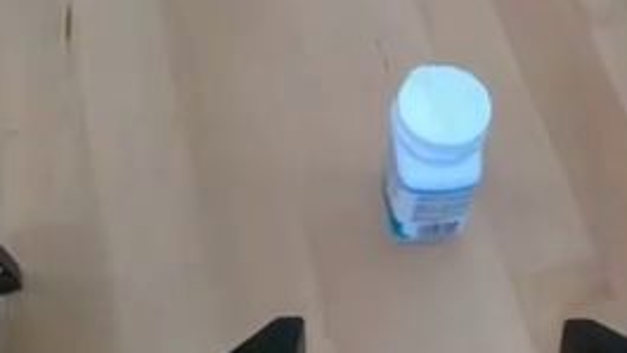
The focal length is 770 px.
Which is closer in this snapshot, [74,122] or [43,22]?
[74,122]

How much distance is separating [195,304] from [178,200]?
2.20 inches

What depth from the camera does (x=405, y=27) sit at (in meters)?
0.441

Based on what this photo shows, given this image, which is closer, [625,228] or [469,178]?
[469,178]

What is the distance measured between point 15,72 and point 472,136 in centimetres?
25.2

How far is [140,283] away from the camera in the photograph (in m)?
0.364

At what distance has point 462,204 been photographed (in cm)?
34.3

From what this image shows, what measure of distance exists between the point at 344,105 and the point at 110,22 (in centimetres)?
14.0

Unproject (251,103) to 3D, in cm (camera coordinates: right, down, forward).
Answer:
(-3.2, -3.8, 41.5)

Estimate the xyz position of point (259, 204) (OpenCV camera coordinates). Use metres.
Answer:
(-0.027, 0.015, 0.385)

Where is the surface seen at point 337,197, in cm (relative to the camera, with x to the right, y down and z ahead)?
(1.2, 1.1, 38.7)

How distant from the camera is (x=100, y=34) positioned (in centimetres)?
43.5

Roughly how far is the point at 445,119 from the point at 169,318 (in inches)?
6.12

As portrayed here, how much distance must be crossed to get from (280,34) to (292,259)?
13.6 cm

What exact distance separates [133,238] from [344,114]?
0.412 feet

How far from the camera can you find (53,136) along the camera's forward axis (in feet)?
1.323

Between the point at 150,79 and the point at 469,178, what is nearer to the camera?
the point at 469,178

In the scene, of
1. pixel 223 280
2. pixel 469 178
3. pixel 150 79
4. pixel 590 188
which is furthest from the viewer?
pixel 150 79

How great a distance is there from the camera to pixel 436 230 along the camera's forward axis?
14.37 inches

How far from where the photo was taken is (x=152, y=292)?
1.188 ft

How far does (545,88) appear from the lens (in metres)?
0.421

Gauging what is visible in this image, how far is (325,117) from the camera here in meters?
0.411

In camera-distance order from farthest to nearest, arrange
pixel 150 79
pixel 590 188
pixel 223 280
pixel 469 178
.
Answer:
1. pixel 150 79
2. pixel 590 188
3. pixel 223 280
4. pixel 469 178
